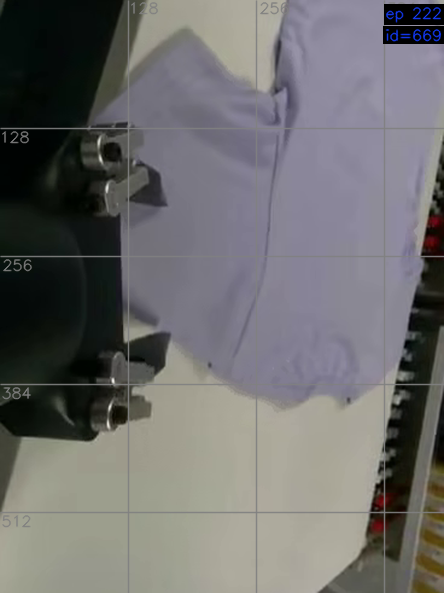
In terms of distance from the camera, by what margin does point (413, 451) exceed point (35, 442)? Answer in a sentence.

The front-to-back separation from point (35, 442) back to point (413, 451) is 132.0 centimetres.

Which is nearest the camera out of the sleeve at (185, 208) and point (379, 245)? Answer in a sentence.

Measured from the camera, the closer of the sleeve at (185, 208) and point (379, 245) is the sleeve at (185, 208).

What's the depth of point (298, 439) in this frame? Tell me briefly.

Along the camera's viewing axis, point (298, 439) is 42.0 centimetres out.

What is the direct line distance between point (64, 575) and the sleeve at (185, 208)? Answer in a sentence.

The distance of point (64, 575) from the sleeve at (185, 208) is about 22.3 centimetres.

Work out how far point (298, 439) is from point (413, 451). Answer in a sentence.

The real-world distance between point (298, 439) and point (413, 451) is approximately 134.4 centimetres.

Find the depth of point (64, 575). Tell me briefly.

The camera is separated from point (64, 575) by 22.6 centimetres.

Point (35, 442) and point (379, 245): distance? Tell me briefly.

distance from point (35, 442) to point (379, 245) is roughly 45.3 centimetres

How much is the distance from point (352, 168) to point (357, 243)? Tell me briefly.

Point (352, 168) and point (357, 243) are 8.6 centimetres apart.

